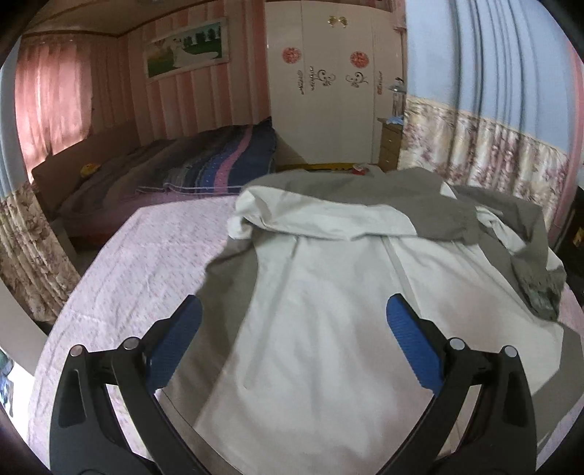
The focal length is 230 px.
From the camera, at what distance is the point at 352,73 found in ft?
6.577

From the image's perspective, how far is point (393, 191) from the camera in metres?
0.413

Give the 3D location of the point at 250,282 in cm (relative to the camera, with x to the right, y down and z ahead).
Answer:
(-5.7, 6.7, 30.2)

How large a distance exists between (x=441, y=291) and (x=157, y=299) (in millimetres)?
400

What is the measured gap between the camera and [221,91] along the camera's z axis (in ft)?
8.326

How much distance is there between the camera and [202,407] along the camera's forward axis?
15.7cm

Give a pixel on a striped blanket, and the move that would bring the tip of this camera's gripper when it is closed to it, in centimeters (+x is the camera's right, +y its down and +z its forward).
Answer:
[204, 164], offset (-59.5, -50.2, 126.9)

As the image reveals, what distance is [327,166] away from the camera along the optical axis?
266.1cm

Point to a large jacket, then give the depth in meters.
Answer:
(328, 292), 0.270 meters

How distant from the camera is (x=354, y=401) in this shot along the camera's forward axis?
161mm

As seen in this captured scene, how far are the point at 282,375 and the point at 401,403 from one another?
12.2 centimetres

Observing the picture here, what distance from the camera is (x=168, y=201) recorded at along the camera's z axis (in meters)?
1.293

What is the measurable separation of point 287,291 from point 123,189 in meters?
1.671

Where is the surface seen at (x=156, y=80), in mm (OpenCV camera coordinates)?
(-1975, -2233, 2274)

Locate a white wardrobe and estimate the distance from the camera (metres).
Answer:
(328, 73), 2.019 metres

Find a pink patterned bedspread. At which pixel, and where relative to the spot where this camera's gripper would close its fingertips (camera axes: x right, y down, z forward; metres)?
(138, 263), offset (-0.283, 0.020, 0.214)

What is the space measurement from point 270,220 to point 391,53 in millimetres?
2824

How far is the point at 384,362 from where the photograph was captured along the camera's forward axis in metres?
0.187

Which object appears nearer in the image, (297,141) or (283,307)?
(283,307)

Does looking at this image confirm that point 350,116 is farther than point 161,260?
Yes

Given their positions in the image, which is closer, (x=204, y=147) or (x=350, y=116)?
(x=204, y=147)
